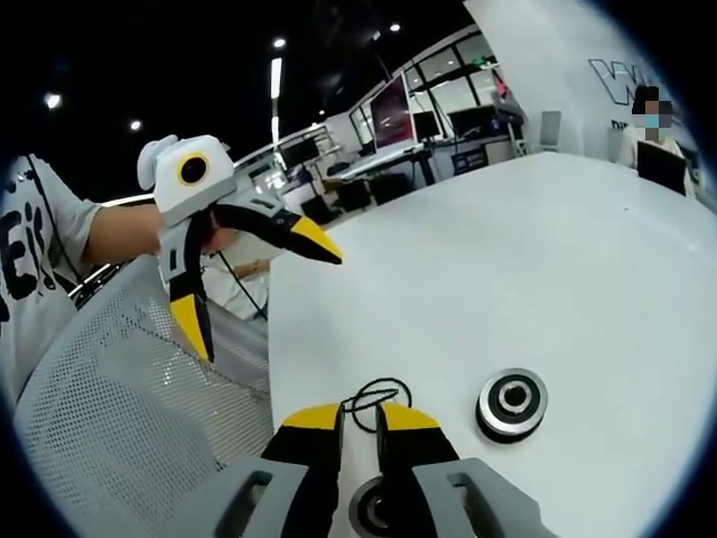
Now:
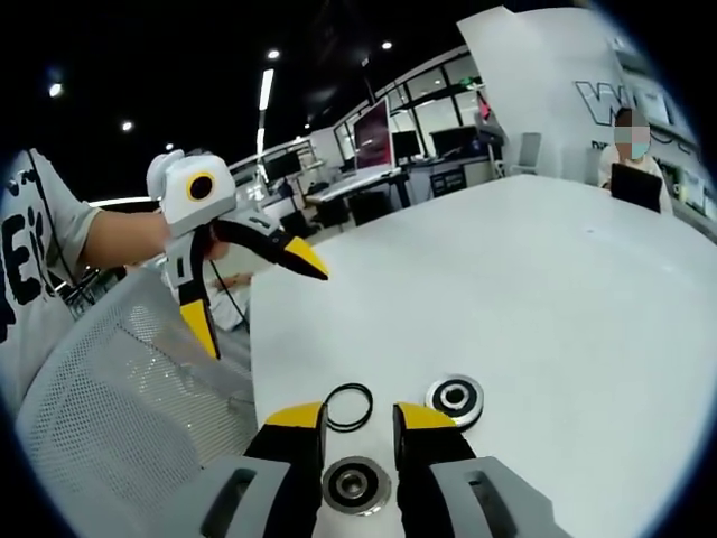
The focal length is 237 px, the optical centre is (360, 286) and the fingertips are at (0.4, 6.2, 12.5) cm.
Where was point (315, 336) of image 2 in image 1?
[337, 324]
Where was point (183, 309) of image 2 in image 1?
[173, 305]
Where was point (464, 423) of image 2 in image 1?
[523, 430]
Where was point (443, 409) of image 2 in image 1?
[500, 413]
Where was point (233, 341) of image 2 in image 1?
[251, 330]
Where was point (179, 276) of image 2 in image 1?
[171, 268]
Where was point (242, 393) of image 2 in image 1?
[263, 383]
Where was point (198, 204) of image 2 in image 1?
[193, 189]
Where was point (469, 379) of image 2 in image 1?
[530, 373]
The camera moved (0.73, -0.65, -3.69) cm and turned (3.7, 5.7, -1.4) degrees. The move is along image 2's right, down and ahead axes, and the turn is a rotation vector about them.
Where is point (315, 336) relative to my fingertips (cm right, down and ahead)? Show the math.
Same point in image 1: (337, 324)
Lens distortion: small
Without the rotation = (337, 324) rotated by (-3.7, -5.7, 1.4) degrees = (311, 340)
Parallax in x = 311 − 315 = -4 px, too small to triangulate
Depth by eye ≈ 27.0 cm
Right of the camera ≈ -5.2 cm
Down from the camera ≈ 5.9 cm
From the fingertips = (right, down, depth) − fingertips = (-5.2, 5.9, 27.0) − (0.4, 6.2, 12.5) = (-5.6, -0.3, 14.5) cm
Between the fingers? no
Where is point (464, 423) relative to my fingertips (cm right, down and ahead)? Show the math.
Same point in image 1: (523, 430)
Lens distortion: too large to triangulate
Depth by eye ≈ 12.3 cm
Right of the camera ≈ 6.7 cm
Down from the camera ≈ 8.7 cm
From the fingertips = (right, down, depth) − fingertips = (6.7, 8.7, 12.3) − (0.4, 6.2, 12.5) = (6.3, 2.5, -0.2) cm
Between the fingers? no
